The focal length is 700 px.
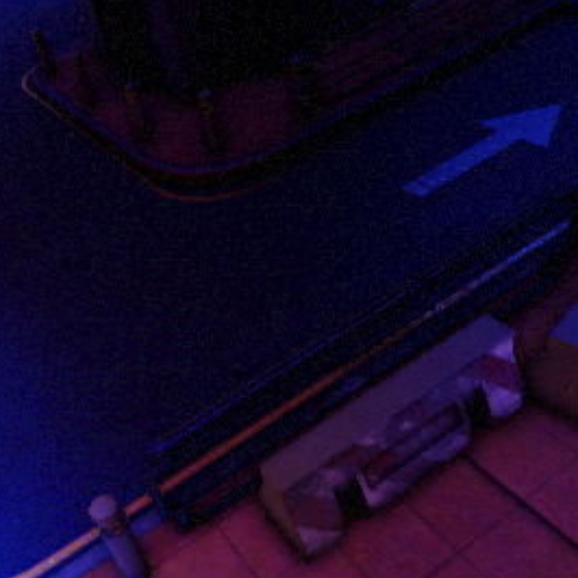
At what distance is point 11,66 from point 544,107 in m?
11.7

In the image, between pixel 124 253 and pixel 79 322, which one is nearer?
pixel 79 322

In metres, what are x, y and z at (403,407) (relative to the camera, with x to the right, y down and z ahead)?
(0.85, 0.95, 5.87)

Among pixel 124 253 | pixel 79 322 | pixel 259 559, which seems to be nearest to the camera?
pixel 259 559

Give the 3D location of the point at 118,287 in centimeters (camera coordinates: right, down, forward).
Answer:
(-234, -2, 907)

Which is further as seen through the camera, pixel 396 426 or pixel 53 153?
pixel 53 153

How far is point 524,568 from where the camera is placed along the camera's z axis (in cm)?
576

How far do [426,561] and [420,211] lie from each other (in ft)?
16.2

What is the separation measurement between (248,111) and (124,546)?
27.1ft

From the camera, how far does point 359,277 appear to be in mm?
8725

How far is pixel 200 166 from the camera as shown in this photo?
10761 millimetres

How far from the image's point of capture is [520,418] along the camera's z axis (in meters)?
6.78

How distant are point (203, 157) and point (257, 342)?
4077 mm

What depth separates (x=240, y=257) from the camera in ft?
30.4

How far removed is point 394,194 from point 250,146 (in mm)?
2480

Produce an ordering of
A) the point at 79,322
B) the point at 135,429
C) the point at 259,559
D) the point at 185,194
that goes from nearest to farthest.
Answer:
the point at 259,559 → the point at 135,429 → the point at 79,322 → the point at 185,194

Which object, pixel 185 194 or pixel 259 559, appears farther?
pixel 185 194

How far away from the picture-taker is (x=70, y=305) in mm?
8903

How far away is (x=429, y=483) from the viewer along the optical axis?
635 centimetres

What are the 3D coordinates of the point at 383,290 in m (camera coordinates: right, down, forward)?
(1.01, 0.01, 8.51)

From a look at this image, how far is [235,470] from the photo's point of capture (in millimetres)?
6154

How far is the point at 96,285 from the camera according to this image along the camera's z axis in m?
9.15

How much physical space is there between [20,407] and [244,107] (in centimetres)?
669
